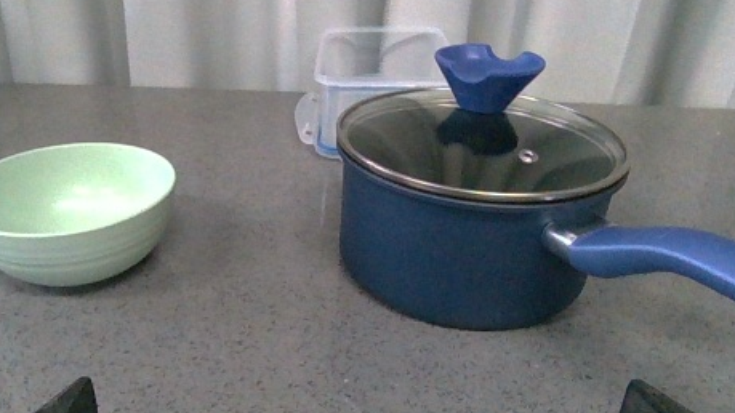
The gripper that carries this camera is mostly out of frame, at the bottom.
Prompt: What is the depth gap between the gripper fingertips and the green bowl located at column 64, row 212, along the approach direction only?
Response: 0.333 meters

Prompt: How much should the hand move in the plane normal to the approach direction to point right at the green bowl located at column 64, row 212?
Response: 0.173 meters to the left, 0.133 meters down

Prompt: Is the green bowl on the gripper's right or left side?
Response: Left

